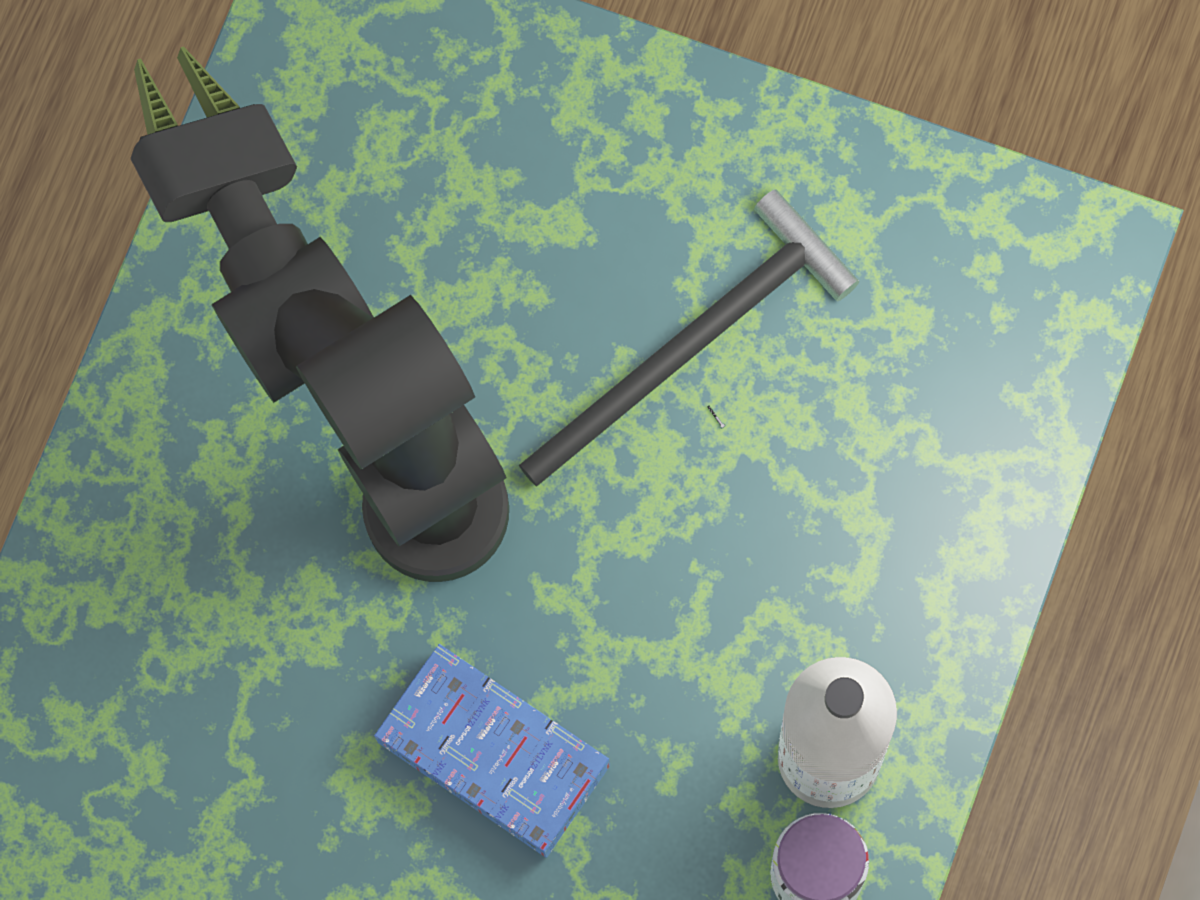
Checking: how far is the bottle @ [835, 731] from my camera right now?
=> Approximately 2.77 metres.
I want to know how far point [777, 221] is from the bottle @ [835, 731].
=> Approximately 0.55 metres.
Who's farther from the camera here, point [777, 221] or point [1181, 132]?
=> Point [1181, 132].
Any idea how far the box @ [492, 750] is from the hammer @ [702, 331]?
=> Approximately 0.41 metres.
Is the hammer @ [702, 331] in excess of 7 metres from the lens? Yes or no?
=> No.
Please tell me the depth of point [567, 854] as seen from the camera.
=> Approximately 3.03 metres.
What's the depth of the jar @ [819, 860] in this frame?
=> Approximately 2.91 metres.
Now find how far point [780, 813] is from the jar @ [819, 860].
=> Approximately 0.13 metres.
